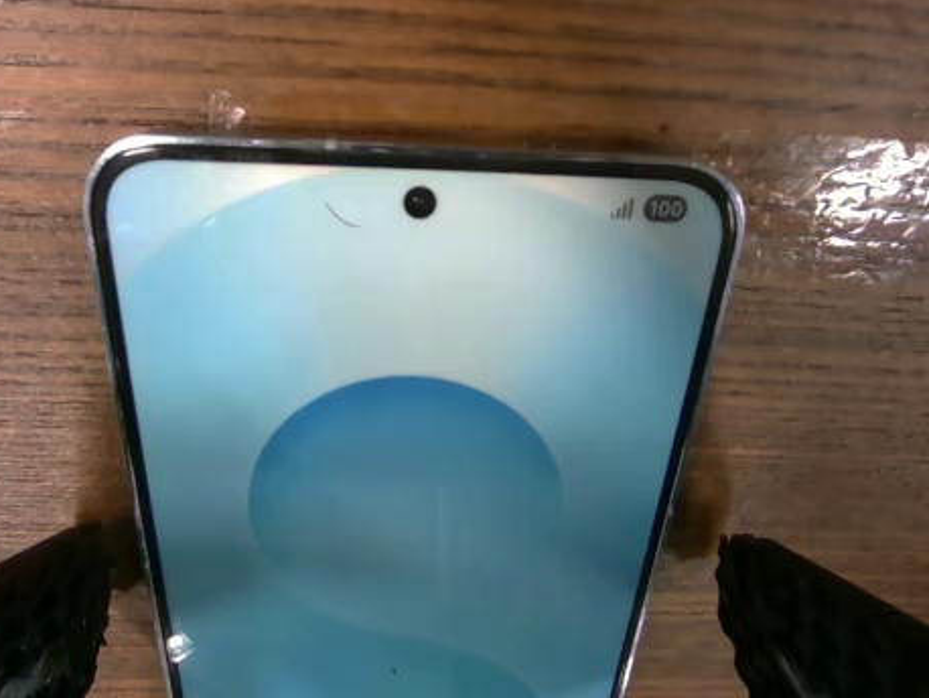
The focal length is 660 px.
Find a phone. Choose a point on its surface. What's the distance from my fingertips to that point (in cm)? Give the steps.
Where the fingertips would meet: at (420, 567), depth: about 9.5 cm
Phone: at (414, 321), depth: about 7.7 cm
Forward = object depth - fingertip depth = 7.7 - 9.5 = -1.8 cm
Right of the fingertips: about 0.0 cm
Down from the fingertips: about -3.5 cm
Distance = sqrt(forward^2 + right^2 + down^2) = sqrt((-1.8)^2 + 0.0^2 + (-3.5)^2) = 3.9 cm
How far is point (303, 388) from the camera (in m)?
0.081
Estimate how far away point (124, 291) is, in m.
0.076
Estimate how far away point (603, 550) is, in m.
0.096
